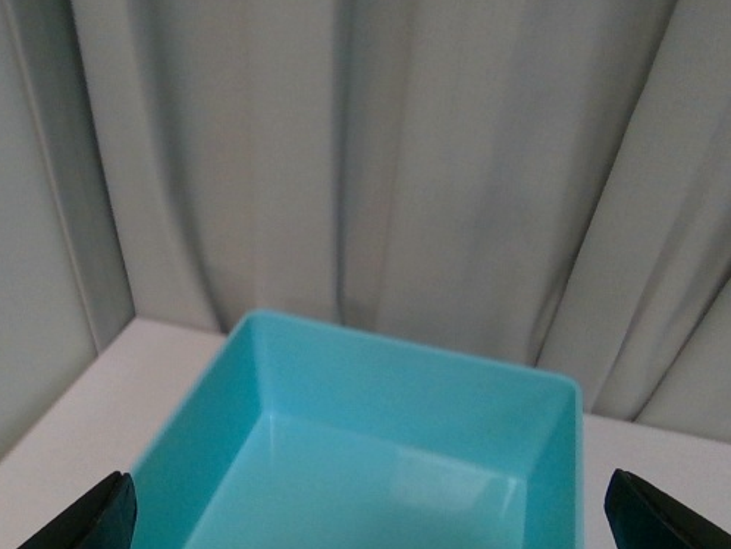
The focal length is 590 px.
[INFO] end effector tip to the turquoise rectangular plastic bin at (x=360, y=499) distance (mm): 336
